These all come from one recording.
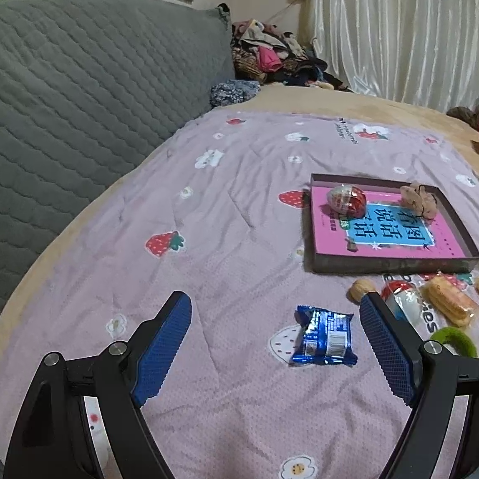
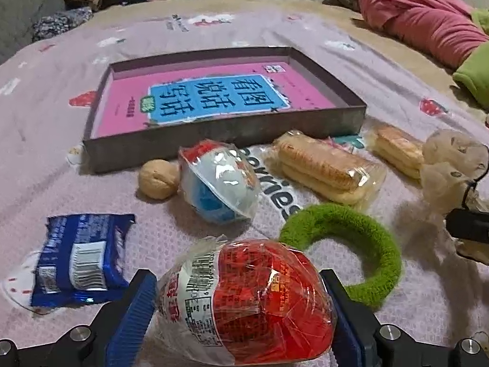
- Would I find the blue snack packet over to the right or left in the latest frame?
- Left
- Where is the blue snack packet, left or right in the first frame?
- Right
